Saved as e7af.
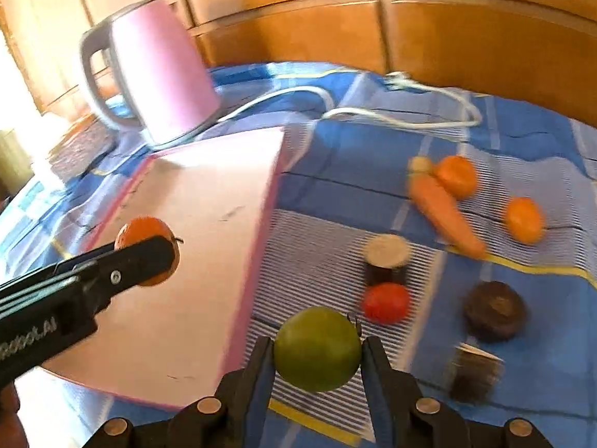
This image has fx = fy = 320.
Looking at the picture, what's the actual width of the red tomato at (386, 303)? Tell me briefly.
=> Somewhere near 1.2 inches.
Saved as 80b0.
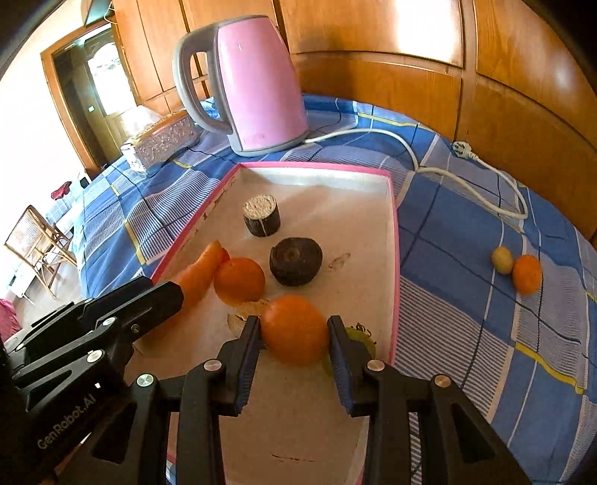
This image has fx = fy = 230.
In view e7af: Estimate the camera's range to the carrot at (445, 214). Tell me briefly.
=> 8.9 inches.
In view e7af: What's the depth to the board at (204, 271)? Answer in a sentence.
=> The camera is 9.8 inches from the board at (204, 271).
